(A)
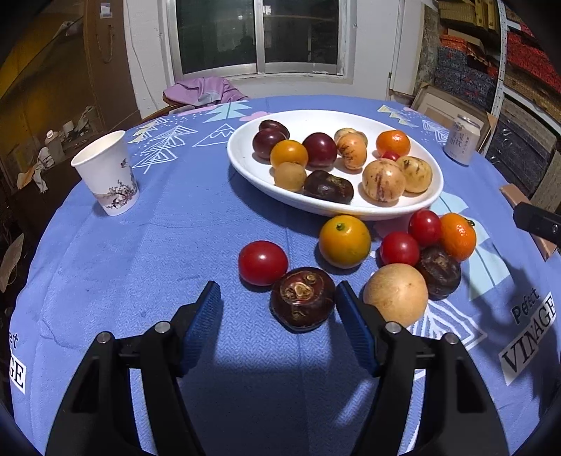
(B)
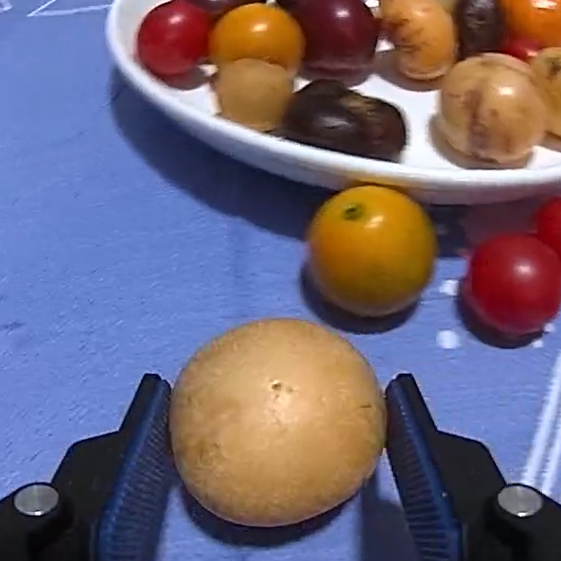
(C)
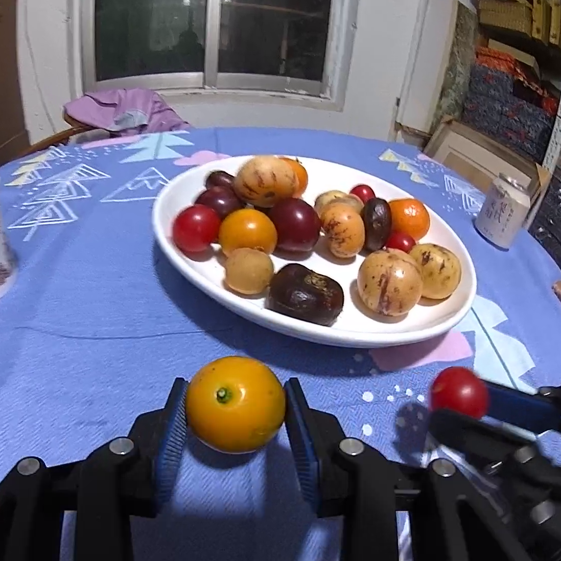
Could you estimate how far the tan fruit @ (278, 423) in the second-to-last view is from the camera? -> About 10.4 cm.
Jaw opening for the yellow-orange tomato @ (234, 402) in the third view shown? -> My estimate is 3.4 cm.
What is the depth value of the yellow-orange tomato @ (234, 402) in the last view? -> It's roughly 9.6 cm from the lens.
